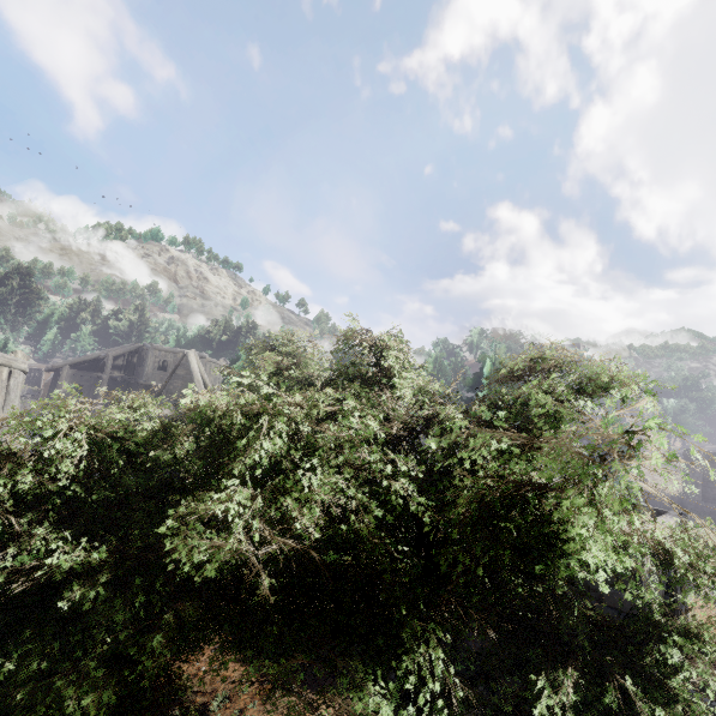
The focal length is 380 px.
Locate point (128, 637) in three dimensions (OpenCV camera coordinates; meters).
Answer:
(-2.30, 2.81, 3.90)

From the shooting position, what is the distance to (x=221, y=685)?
384 inches

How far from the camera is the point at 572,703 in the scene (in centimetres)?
417

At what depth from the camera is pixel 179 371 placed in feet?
75.7

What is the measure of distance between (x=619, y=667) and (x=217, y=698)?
9.01 m

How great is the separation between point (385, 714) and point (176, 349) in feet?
107

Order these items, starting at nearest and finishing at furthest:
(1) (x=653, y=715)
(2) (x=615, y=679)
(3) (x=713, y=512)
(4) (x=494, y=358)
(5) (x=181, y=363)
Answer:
(1) (x=653, y=715)
(2) (x=615, y=679)
(5) (x=181, y=363)
(4) (x=494, y=358)
(3) (x=713, y=512)

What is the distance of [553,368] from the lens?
22.5ft

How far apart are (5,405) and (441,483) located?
14513 mm

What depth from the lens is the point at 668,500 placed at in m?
2.46

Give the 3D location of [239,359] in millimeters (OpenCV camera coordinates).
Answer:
(-12144, 162, 39601)

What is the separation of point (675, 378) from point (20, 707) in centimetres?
8827

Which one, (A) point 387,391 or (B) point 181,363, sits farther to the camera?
(B) point 181,363

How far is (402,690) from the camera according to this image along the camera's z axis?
18.0 feet

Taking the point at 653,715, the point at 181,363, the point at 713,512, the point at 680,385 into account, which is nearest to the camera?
the point at 653,715

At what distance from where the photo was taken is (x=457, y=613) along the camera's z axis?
4.63m

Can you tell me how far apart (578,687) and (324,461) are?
3.89 meters

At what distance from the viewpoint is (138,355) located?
32430 millimetres

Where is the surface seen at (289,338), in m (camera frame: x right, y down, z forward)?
(-2.45, -0.68, 13.89)

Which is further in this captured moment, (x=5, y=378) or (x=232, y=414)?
(x=5, y=378)

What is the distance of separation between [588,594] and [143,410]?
22.3 feet

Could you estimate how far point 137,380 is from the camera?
3198cm

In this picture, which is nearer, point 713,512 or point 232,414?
point 232,414
